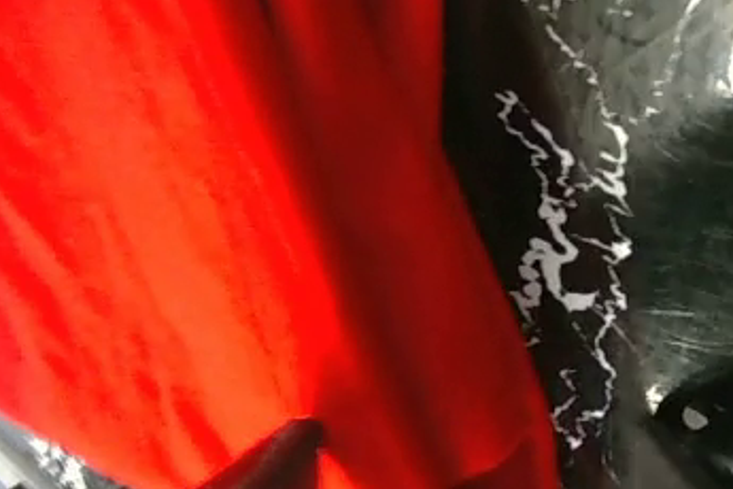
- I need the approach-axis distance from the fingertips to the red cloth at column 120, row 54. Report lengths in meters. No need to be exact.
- 0.06 m
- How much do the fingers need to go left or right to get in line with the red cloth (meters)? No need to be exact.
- 0.07 m left
